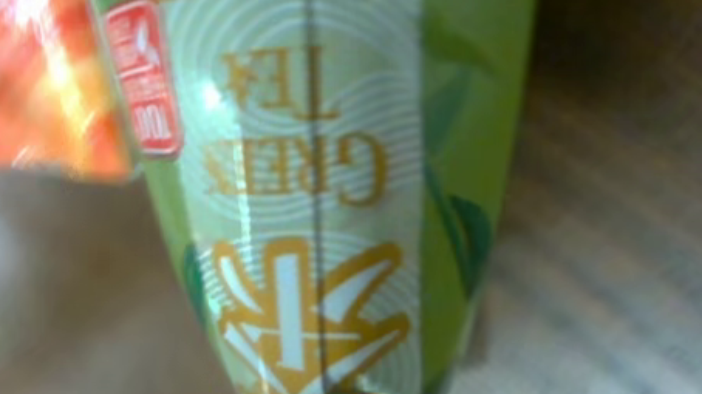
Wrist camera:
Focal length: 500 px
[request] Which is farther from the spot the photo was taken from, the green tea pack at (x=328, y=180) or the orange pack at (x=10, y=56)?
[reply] the orange pack
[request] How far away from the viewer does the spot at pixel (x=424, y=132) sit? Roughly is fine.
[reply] 59 millimeters
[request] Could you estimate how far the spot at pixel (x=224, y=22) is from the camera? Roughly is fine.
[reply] 55 millimeters
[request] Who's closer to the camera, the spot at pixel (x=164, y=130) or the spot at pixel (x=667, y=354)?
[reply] the spot at pixel (x=164, y=130)
